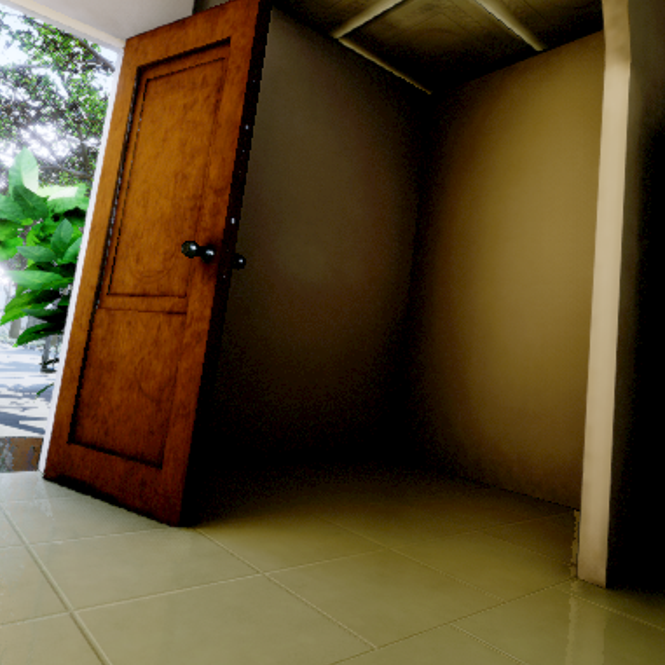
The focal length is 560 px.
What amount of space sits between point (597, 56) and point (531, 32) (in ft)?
1.46

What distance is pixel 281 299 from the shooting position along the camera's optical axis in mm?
3483

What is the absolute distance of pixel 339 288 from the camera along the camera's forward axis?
373cm

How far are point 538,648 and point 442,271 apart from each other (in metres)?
2.76

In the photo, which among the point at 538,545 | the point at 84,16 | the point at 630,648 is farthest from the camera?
the point at 84,16

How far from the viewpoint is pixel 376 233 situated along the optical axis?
12.8ft

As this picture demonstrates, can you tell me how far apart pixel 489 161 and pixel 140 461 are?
2.73m

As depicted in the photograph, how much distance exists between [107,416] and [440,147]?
284 cm

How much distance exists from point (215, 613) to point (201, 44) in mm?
2177

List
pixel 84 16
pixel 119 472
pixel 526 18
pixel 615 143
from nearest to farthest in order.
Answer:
pixel 615 143 < pixel 119 472 < pixel 84 16 < pixel 526 18

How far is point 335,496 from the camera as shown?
278 cm

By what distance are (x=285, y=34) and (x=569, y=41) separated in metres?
1.78

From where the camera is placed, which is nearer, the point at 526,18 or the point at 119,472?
the point at 119,472

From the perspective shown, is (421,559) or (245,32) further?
(245,32)

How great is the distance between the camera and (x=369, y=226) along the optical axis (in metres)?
3.86

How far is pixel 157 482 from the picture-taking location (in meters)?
2.25

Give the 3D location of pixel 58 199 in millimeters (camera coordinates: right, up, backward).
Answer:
(-1772, 903, -3951)

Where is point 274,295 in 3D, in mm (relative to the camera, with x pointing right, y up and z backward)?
(-321, 238, -3456)

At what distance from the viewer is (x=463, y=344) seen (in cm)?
361

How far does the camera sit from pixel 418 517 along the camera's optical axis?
2.50 metres

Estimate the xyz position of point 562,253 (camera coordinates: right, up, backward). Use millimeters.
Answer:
(1351, 462, -3064)

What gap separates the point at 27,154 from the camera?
3812mm

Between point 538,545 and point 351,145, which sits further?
point 351,145
